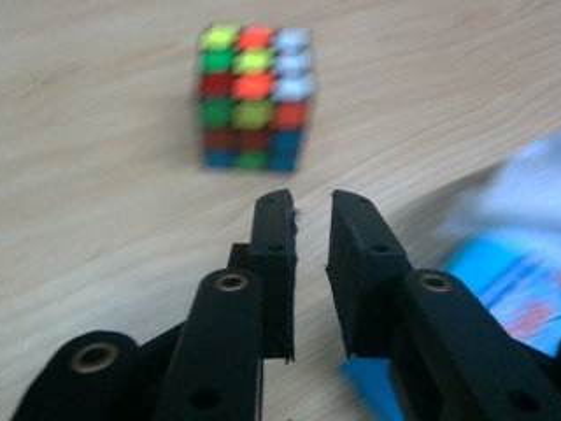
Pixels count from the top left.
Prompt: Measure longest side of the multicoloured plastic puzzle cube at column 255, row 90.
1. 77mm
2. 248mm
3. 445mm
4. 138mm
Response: 1. 77mm

